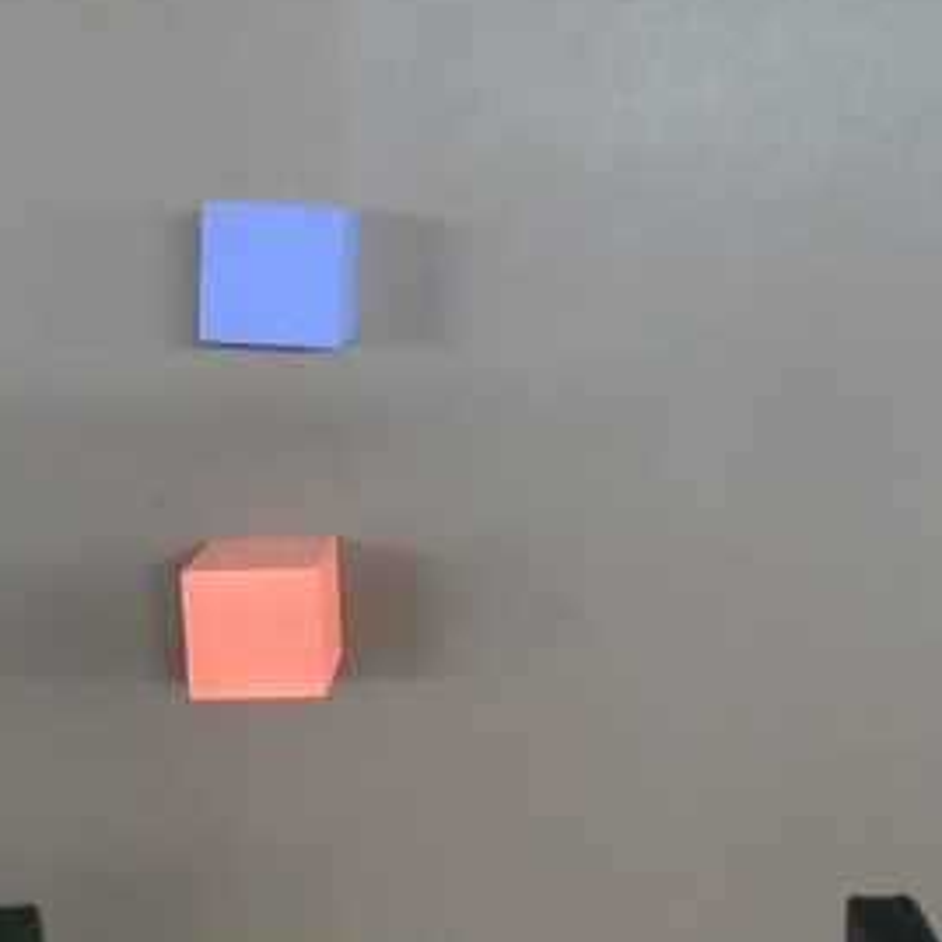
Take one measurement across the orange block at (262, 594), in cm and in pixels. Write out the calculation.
Actual size: about 7.7 cm
Edge pixels: (262, 537), (262, 702)
Size in pixels = 702 - 537 = 165 px
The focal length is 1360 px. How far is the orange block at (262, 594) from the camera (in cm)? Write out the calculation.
Distance from the camera = focal length * actual size / size in pixels = 1360 * 7.7 / 165 = 63.5 cm
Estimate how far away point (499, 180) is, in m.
0.636
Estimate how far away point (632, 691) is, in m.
0.681
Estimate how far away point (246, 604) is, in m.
0.606
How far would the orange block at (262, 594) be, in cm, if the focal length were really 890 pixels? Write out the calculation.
Distance from the camera = focal length * actual size / size in pixels = 890 * 7.7 / 165 = 41.5 cm
